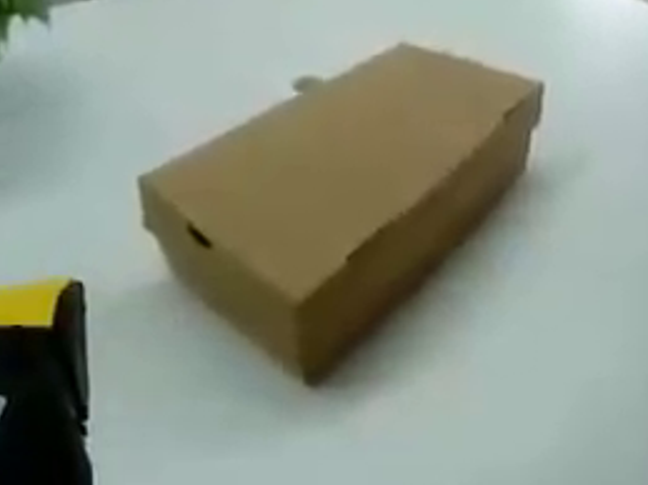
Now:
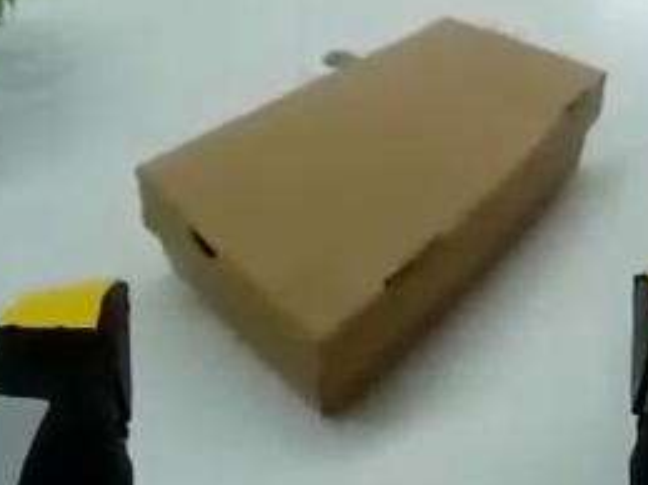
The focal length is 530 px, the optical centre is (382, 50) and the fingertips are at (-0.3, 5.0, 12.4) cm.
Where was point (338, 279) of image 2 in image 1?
[311, 257]
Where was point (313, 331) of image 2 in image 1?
[293, 297]
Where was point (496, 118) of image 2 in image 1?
[443, 126]
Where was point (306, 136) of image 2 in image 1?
[280, 147]
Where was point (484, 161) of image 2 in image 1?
[431, 160]
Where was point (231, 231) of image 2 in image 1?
[225, 223]
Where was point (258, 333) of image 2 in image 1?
[243, 314]
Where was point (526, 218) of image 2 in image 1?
[478, 211]
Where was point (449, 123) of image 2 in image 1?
[401, 132]
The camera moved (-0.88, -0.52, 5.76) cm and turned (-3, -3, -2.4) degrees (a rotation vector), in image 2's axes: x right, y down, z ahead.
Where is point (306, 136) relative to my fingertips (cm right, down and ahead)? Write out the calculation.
Same point in image 1: (280, 147)
Lens distortion: too large to triangulate
Depth ~ 30.6 cm
Right of the camera = (x - centre x) * depth / focal length = (306 - 382) * 30.6 / 530 = -4.4 cm
Down from the camera = (y - centre y) * depth / focal length = (136 - 50) * 30.6 / 530 = 5.0 cm
From the fingertips = (right, down, depth) - fingertips = (-4.4, 5.0, 30.6) - (-0.3, 5.0, 12.4) = (-4.1, 0.0, 18.2) cm
Would the fingertips close on that exact spot? no
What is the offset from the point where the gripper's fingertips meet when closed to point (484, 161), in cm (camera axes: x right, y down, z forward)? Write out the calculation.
Same point in image 1: (431, 160)
Lens distortion: small
Without the rotation = (431, 160) rotated by (3, 3, 2.4) degrees = (454, 134)
Parallax in x = 454 - 484 = -30 px
Pixels from centre = 454 - 382 = 72 px
Depth = (focal length * move right - pixels from centre * move ahead) / parallax = (530 * (-0.88) - 72 * 5.76) / (-30) = (-466.4 - 414.72) / (-30) = -881.12 / (-30) = 29.4 cm
Right of the camera ~ 5.8 cm
Down from the camera ~ 6.3 cm
From the fingertips = (right, down, depth) - fingertips = (5.8, 6.3, 29.4) - (-0.3, 5.0, 12.4) = (6.1, 1.3, 17.0) cm
Would the fingertips close on that exact spot? no
